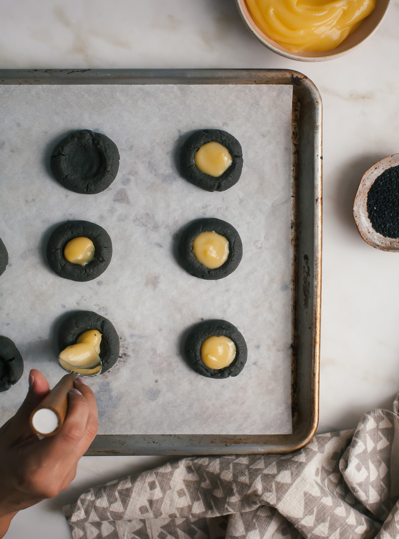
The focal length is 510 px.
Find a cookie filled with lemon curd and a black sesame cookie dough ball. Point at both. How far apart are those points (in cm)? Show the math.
Cookie filled with lemon curd: at (79, 250), depth ≈ 44.0 cm
Black sesame cookie dough ball: at (85, 162), depth ≈ 44.9 cm
Difference across the image ≈ 7.8 cm
Depth difference = 44.9 - 44.0 = 0.9 cm
Straight-line distance = √(difference across the image² + depth difference²) = √(7.8² + 0.9²) = 7.9 cm
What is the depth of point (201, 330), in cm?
45.1
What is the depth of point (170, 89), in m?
0.448
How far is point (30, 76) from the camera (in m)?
0.447
